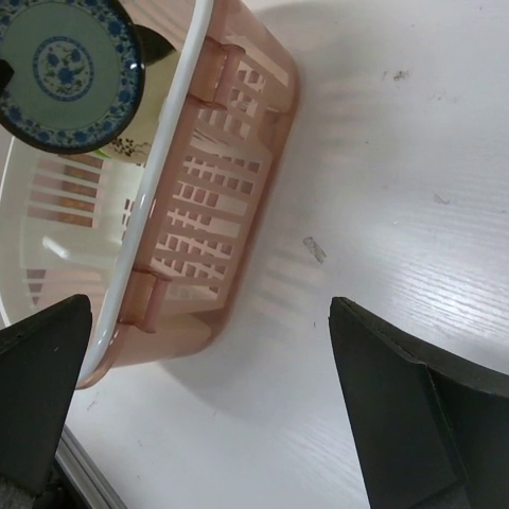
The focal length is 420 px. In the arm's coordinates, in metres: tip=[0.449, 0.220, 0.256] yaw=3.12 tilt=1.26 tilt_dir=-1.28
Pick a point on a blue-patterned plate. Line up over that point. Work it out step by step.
Blue-patterned plate: at (72, 52)
Where the gripper would land: (429, 336)
Offset right in the picture: about -0.207 m
Offset up in the picture: about 0.248 m
Picture right, in the arm's axes = (cos(yaw), sin(yaw)) = (cos(3.12), sin(3.12)) = (-1.000, 0.022)
Picture up, in the arm's axes = (-sin(yaw), cos(yaw)) = (-0.022, -1.000)
Move = offset right * picture right + offset up * picture up = -0.207 * (-1.000, 0.022) + 0.248 * (-0.022, -1.000) = (0.202, -0.253) m
Target = tip + move = (0.449, 0.220) + (0.202, -0.253) = (0.651, -0.033) m
Distance to move = sqrt(0.202^2 + (-0.253)^2) = 0.324 m
Lined up to begin with (within 0.02 m)? 0.324 >= 0.02, so no
